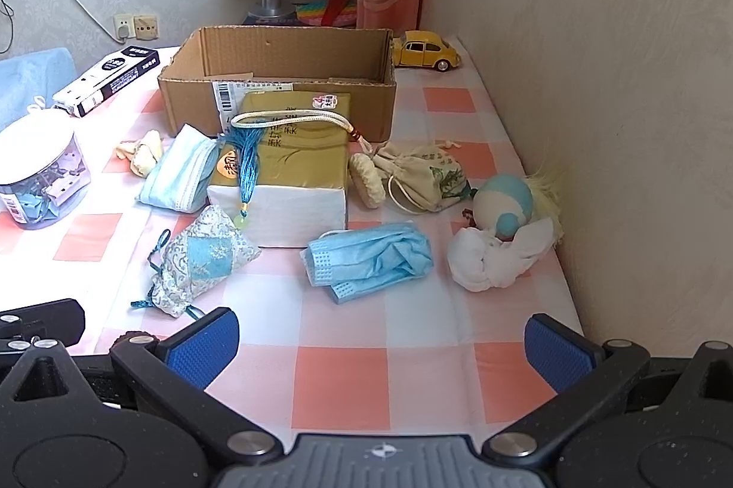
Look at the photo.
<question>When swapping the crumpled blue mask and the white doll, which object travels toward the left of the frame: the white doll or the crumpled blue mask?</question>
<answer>the white doll</answer>
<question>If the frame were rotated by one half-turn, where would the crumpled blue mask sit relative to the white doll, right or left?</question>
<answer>right</answer>
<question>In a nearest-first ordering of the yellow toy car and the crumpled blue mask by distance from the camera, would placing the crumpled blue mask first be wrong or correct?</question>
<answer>correct</answer>
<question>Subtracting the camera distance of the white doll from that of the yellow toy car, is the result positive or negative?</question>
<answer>positive</answer>
